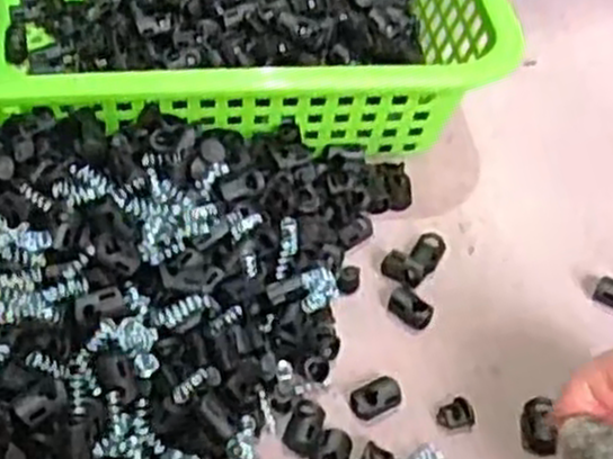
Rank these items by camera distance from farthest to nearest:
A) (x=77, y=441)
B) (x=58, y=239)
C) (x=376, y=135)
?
(x=376, y=135), (x=58, y=239), (x=77, y=441)

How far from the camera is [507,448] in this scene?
0.372m

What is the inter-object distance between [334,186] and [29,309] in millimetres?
159

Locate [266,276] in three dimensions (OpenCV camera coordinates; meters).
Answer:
(-0.017, 0.020, 0.387)

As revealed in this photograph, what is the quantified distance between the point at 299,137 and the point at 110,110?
0.300ft

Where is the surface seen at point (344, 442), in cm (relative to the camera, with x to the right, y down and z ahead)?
(1.4, 8.4, 35.8)

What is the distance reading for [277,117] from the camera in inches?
16.87

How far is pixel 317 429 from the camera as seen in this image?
362 millimetres

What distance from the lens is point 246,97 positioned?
16.54 inches

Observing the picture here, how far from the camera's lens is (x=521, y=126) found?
0.513 m

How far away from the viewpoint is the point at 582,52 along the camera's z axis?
0.563 metres

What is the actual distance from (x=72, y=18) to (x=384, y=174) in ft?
0.705

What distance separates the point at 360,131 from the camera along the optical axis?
447 millimetres

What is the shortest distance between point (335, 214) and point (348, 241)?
15mm

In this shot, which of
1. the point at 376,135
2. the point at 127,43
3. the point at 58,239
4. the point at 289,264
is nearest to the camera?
the point at 58,239

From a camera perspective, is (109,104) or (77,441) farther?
(109,104)

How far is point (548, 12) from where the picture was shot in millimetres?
591

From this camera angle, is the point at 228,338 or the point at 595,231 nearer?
the point at 228,338

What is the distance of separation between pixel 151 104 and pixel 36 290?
11.7cm

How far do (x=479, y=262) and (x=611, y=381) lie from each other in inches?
5.16

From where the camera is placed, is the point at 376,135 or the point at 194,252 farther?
the point at 376,135

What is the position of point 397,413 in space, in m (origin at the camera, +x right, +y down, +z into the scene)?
(0.037, 0.076, 0.379)

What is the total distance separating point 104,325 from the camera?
338mm
